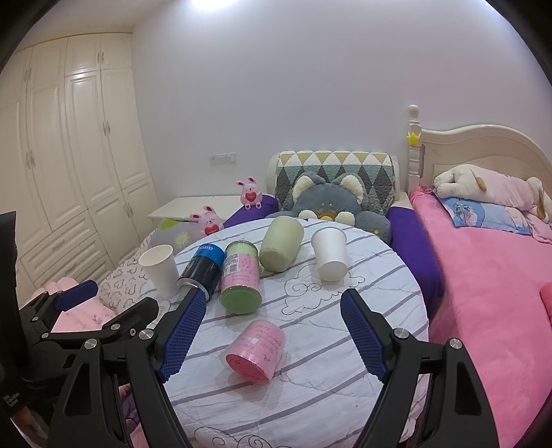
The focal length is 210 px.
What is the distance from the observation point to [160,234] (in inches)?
51.17

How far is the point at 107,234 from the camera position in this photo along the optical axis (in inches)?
58.64

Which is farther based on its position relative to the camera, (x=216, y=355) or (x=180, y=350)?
(x=216, y=355)

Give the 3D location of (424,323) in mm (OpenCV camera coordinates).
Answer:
(240, 137, 250)

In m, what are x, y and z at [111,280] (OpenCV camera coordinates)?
(-1.117, 0.306, 1.150)

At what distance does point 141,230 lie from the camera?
1850 millimetres

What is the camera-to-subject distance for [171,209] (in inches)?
63.75

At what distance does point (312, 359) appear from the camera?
0.796 ft

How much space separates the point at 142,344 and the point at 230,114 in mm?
1524

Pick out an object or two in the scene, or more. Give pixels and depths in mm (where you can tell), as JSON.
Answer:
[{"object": "pink bed", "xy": [490, 275]}, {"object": "pink cup", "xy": [255, 346], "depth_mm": 217}]

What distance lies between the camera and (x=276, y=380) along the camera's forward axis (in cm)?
22.4

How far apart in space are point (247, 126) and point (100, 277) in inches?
69.43

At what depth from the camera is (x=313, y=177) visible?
1053mm

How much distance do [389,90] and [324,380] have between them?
1309 millimetres

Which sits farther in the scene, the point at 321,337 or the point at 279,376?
the point at 321,337

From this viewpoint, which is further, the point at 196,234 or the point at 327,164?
the point at 196,234

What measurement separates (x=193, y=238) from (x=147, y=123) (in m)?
1.370

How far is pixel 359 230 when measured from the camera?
0.508 metres
